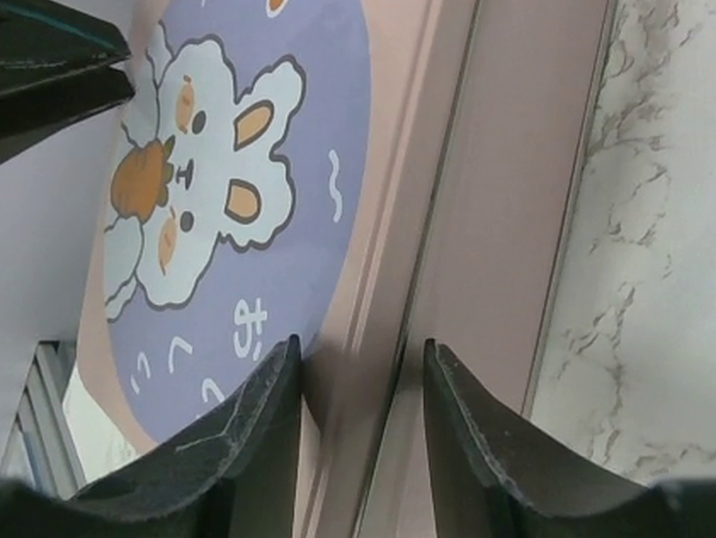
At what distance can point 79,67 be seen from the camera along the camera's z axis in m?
0.230

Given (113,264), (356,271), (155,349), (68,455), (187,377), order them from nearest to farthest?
(356,271) → (187,377) → (155,349) → (113,264) → (68,455)

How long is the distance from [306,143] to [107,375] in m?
0.135

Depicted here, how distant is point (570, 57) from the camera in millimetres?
164

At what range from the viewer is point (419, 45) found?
0.447ft

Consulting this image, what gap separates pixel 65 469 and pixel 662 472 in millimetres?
408

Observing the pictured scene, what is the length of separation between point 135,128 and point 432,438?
185mm

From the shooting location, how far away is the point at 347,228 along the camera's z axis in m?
0.146

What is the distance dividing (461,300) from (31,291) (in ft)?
1.389

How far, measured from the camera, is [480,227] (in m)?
0.155

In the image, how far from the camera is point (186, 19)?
22.8 centimetres

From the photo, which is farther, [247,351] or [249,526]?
[247,351]

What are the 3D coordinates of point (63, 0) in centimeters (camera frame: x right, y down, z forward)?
(-17.4, -15.9, 39.4)

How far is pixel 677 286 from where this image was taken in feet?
0.508

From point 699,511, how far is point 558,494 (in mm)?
37

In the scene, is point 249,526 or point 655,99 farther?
point 655,99

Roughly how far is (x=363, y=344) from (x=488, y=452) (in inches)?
2.30

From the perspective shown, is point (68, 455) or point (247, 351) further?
point (68, 455)

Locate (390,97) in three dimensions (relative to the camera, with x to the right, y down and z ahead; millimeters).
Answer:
(7, -36, 141)

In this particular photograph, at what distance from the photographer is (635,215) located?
0.539ft

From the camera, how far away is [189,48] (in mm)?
223

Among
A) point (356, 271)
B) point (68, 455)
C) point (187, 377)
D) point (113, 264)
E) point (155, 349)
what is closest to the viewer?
point (356, 271)

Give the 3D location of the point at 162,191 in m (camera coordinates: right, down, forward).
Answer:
(-0.066, -0.026, 0.226)
